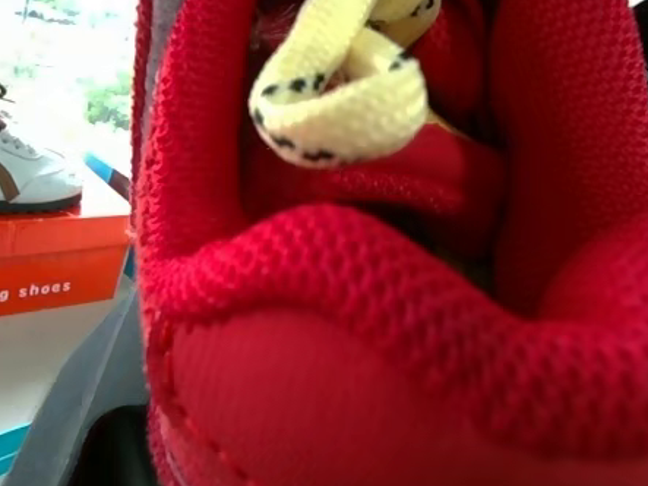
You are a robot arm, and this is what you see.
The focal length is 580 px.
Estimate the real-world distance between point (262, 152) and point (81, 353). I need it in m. roughly 0.036 m
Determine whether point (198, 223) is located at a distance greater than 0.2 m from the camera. no
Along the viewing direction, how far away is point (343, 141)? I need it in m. roughly 0.060 m
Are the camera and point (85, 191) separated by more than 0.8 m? no
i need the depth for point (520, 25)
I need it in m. roughly 0.062 m
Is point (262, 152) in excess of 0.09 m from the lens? no
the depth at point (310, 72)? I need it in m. roughly 0.058 m
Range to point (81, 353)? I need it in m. roughly 0.073 m
